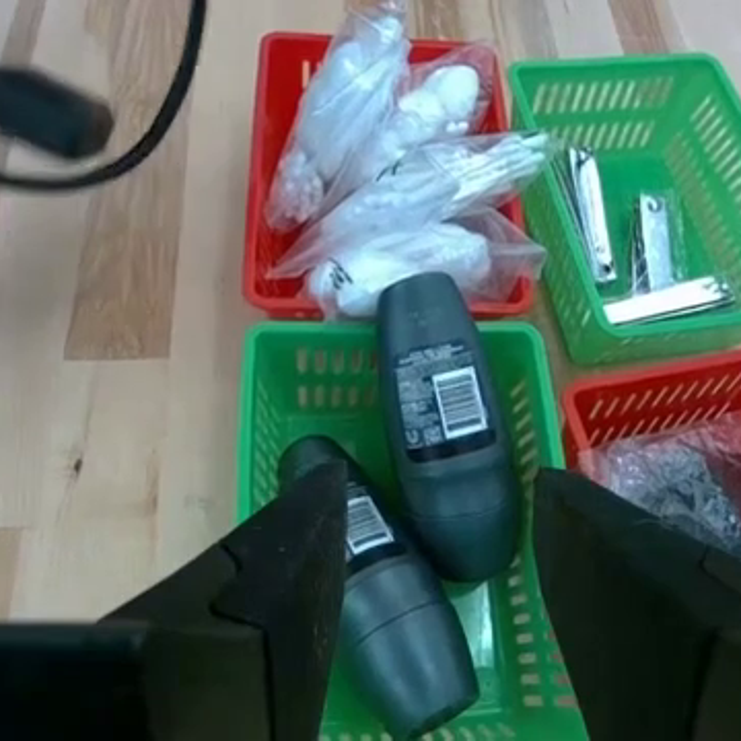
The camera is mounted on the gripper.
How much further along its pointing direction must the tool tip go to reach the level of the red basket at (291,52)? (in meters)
0.258
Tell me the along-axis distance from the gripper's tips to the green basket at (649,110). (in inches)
11.3
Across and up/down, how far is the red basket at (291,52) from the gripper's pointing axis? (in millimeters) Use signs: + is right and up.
-52, 89
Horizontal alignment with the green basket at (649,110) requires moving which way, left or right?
right
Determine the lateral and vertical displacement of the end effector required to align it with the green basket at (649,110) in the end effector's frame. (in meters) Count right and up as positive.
0.136, 0.064
